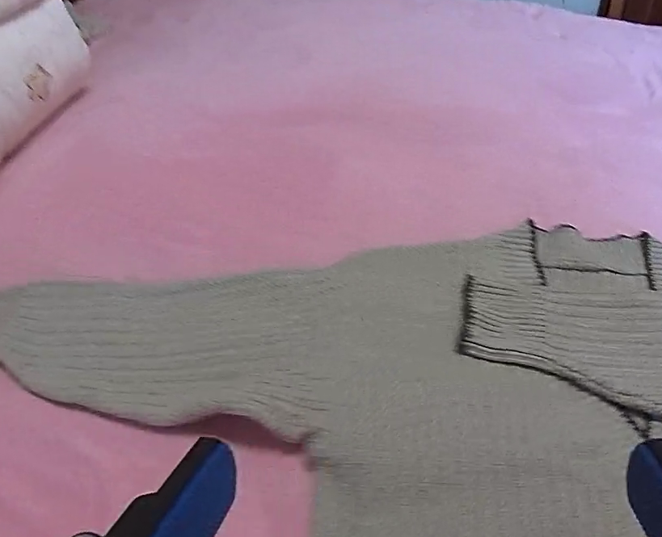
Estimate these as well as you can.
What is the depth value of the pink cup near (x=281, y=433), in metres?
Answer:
not in frame
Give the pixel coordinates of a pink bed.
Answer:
(x=309, y=115)
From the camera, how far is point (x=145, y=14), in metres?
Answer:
1.201
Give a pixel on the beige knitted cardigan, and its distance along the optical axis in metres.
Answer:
(x=493, y=470), 0.311 meters
